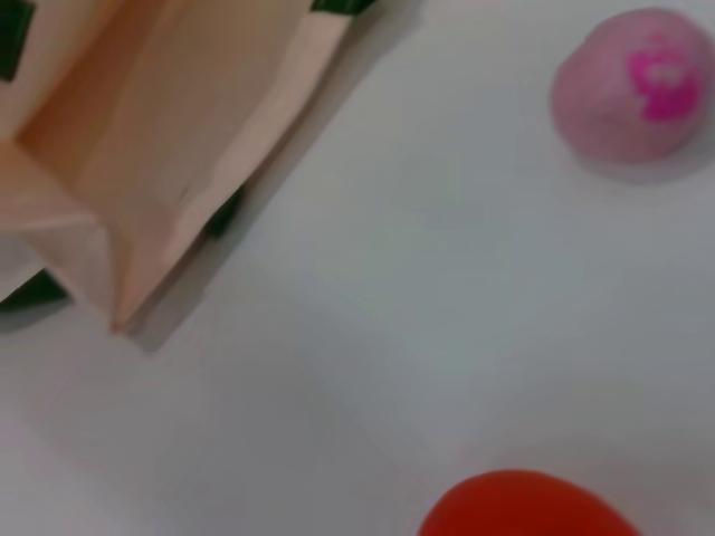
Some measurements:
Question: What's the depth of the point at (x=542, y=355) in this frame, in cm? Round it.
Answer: Its depth is about 28cm.

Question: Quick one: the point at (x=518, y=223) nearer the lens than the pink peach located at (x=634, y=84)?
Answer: No.

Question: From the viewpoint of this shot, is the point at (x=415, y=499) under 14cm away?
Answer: No.

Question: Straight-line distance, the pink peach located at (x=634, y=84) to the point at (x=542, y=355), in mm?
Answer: Straight line: 114mm.

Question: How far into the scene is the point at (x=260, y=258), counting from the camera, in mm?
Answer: It's about 358mm away.

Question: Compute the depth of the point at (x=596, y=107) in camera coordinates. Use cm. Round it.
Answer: Its depth is about 28cm.

